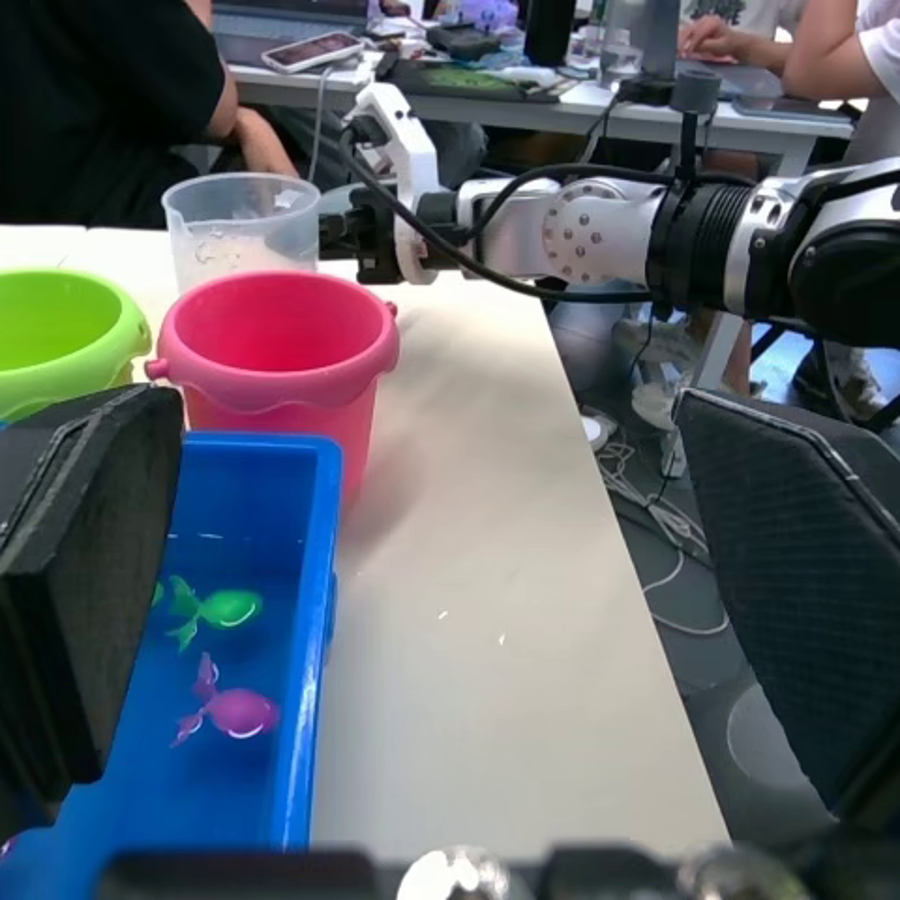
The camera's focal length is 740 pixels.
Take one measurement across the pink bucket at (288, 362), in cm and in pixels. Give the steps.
Actual size ≈ 11.0 cm
Edges: (173, 306), (373, 404)
Apparent size = √((373 - 173)² + (404 - 306)²) = 223 px
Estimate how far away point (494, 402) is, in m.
0.471
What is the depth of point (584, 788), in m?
0.277
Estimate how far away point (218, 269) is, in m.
0.452
